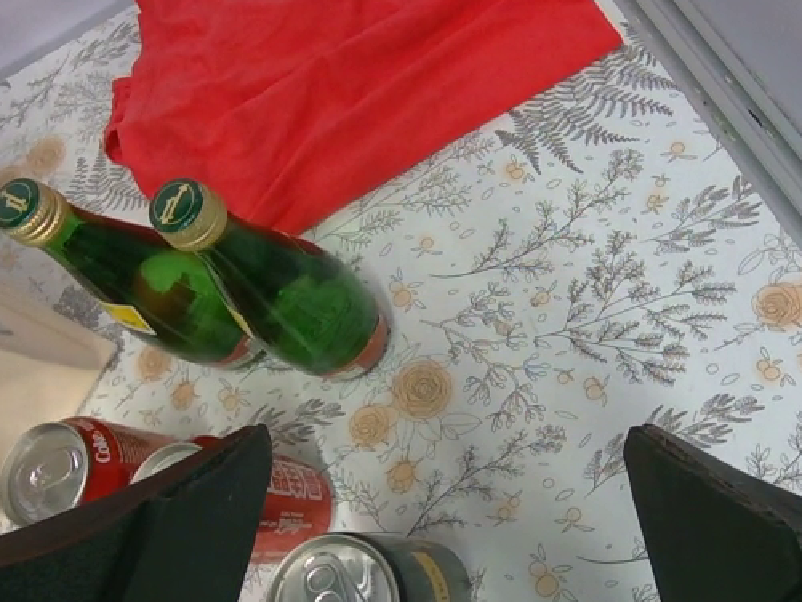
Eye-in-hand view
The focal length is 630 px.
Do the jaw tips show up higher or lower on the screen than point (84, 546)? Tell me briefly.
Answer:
In the frame, the jaw tips appear higher than point (84, 546).
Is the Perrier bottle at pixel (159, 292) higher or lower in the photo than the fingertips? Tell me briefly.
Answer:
In the photo, the Perrier bottle at pixel (159, 292) appears higher than the fingertips.
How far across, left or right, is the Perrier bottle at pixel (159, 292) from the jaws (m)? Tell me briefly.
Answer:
Close to 0.155 m left.
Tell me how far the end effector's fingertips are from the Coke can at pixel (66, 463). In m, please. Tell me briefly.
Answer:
0.256 m away.
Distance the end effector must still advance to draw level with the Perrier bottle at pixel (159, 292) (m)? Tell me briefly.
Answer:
Something like 0.157 m.
